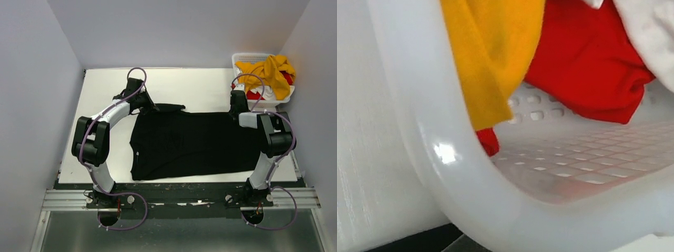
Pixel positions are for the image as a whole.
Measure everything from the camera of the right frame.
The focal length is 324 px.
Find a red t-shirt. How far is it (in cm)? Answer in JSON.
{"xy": [586, 64], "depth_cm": 18.9}
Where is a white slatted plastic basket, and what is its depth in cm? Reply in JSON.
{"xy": [529, 211], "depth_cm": 7.2}
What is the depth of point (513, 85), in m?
0.099
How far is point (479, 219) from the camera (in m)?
0.068
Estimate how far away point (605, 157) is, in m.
0.136
